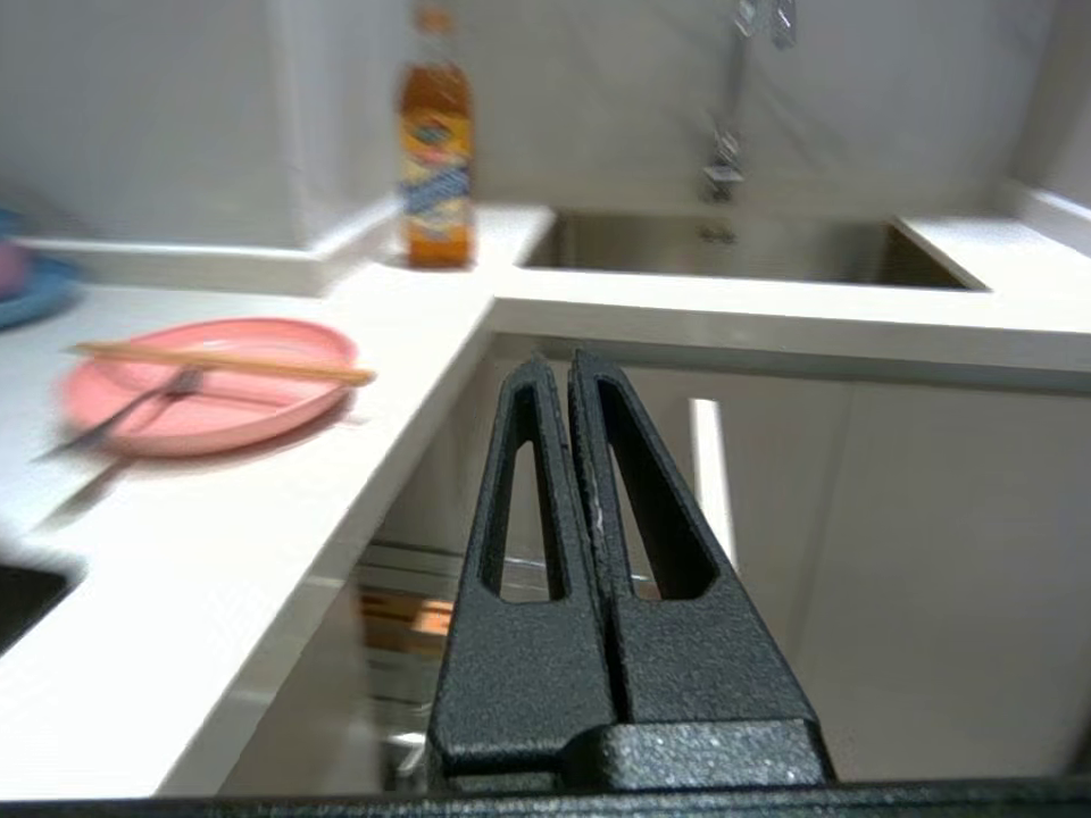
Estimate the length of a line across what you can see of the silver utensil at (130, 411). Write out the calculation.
Actual span ~ 12.3 cm
Edge pixels: (39, 460), (203, 373)
Span in the image = sqrt((203 - 39)**2 + (460 - 373)**2) = 186 px
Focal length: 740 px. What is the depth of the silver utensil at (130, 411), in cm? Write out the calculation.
Depth = focal length * actual span / span in the image = 740 * 12.3 / 186 = 48.9 cm
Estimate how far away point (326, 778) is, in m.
0.470
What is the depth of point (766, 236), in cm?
111.7
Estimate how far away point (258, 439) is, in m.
0.454
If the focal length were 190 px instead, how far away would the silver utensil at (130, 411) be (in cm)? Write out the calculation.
Depth = focal length * actual span / span in the image = 190 * 12.3 / 186 = 12.6 cm
